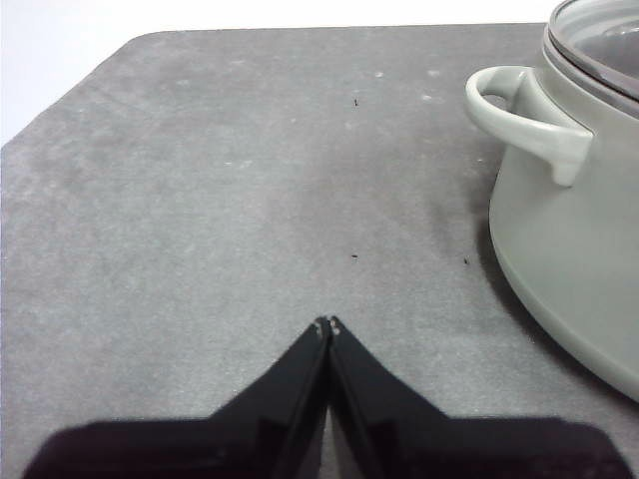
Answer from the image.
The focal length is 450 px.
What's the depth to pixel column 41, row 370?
about 24.5 centimetres
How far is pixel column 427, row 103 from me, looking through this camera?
about 48.2 centimetres
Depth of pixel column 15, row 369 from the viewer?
about 24.6 centimetres
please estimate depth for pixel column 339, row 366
about 9.9 centimetres
